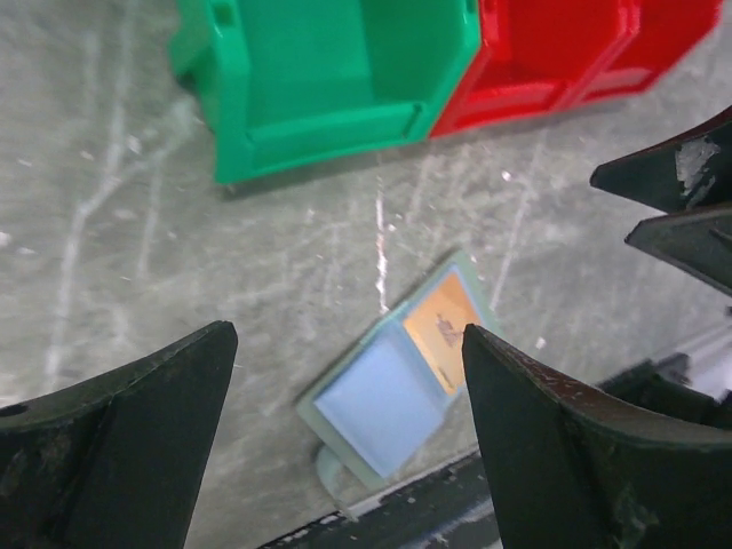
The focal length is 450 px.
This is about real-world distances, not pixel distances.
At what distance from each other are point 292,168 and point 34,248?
0.127 meters

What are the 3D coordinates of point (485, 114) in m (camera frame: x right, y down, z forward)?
(0.072, -0.097, 0.267)

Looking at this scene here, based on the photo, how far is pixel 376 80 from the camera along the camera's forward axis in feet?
0.835

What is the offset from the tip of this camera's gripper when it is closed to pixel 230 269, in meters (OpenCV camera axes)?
(-0.074, -0.023, 0.092)

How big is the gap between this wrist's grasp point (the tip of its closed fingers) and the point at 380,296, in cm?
14.9

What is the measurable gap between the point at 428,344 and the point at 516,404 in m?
0.223

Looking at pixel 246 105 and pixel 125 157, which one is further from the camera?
pixel 125 157

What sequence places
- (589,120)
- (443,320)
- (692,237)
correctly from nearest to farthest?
(692,237)
(443,320)
(589,120)

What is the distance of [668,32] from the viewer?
333mm

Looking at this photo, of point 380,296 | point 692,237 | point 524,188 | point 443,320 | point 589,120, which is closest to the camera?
point 692,237

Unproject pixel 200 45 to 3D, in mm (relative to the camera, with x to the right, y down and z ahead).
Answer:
(-57, -81, 155)

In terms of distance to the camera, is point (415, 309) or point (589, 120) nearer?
point (415, 309)

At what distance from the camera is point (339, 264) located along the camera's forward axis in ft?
0.907

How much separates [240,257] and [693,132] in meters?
0.282

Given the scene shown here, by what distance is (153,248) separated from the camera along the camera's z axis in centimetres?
21.9

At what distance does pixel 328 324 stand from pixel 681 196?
0.238 m

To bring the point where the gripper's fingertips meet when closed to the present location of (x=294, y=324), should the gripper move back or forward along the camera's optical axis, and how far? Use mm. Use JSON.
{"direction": "forward", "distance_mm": 119}

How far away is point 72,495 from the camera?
66 millimetres

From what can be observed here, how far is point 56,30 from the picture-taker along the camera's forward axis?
0.183 meters

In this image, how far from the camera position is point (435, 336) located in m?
0.320

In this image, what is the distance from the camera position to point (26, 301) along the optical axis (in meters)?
0.195

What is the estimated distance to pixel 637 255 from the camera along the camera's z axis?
0.470m

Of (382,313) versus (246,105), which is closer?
(246,105)

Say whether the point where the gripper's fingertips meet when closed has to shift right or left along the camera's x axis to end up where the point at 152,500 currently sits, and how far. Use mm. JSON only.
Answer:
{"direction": "left", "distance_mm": 44}

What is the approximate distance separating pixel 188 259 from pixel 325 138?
9.2 cm

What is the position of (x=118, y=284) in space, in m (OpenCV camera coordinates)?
(-0.118, 0.003, 0.213)

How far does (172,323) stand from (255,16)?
160 mm
